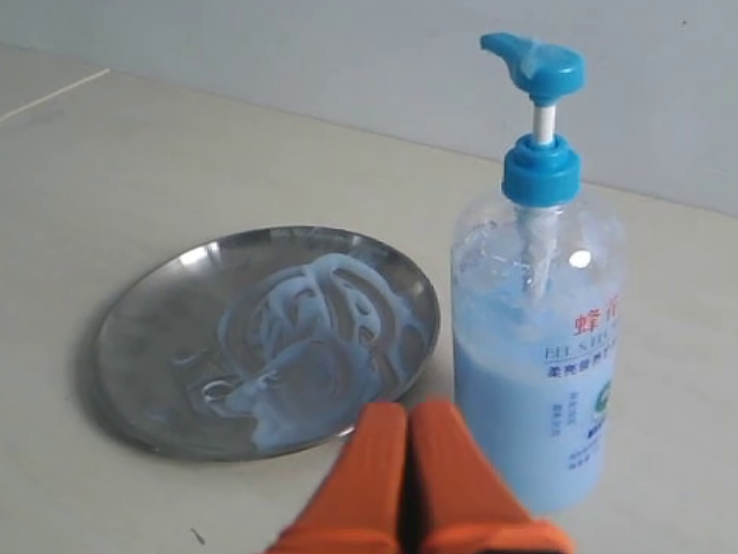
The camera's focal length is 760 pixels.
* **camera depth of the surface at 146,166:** 84.7 centimetres
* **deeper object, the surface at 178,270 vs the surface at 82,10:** The surface at 82,10
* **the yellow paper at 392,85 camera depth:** Not in the image
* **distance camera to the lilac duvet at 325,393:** Lilac duvet not found
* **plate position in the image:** 170,356
